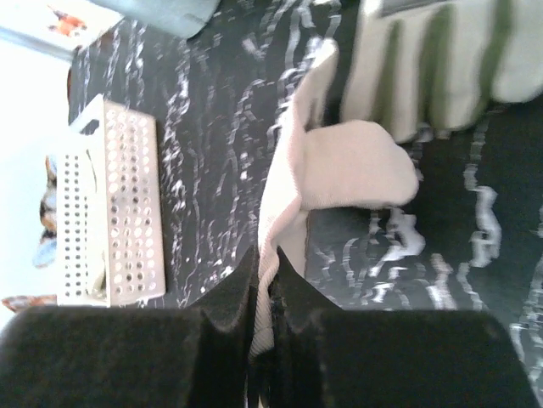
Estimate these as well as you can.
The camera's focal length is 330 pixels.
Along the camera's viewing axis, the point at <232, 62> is 395 millimeters out.
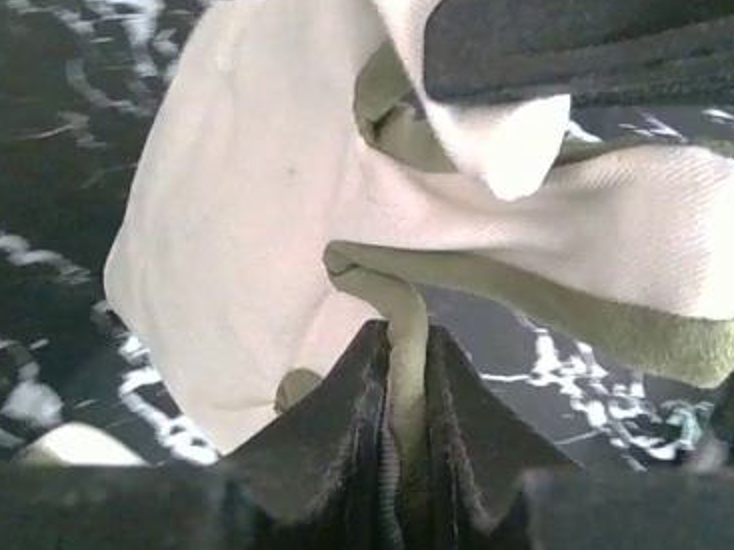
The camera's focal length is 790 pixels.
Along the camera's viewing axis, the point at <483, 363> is 361 millimeters out.
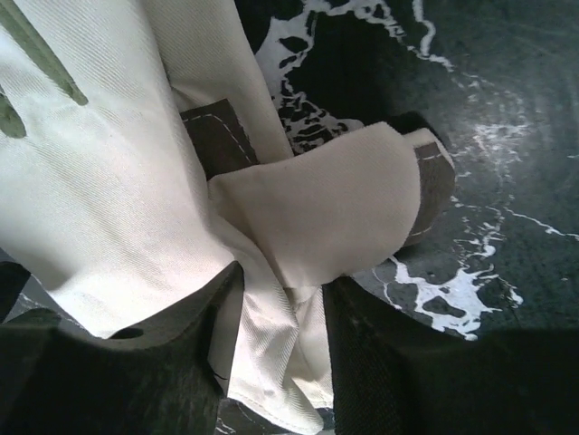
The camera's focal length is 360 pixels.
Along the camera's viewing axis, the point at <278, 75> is 109 millimeters out.
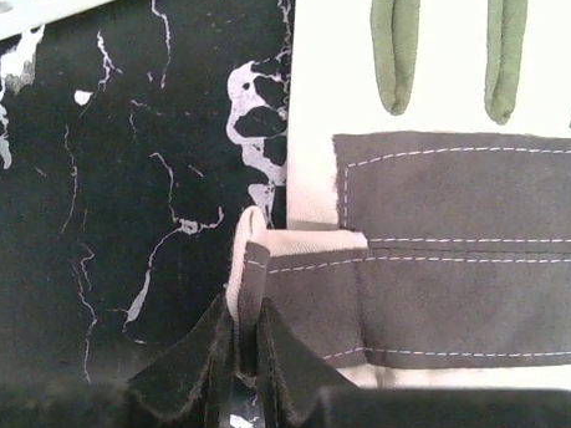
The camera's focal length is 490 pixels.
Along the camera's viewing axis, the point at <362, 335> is 165 millimeters out.
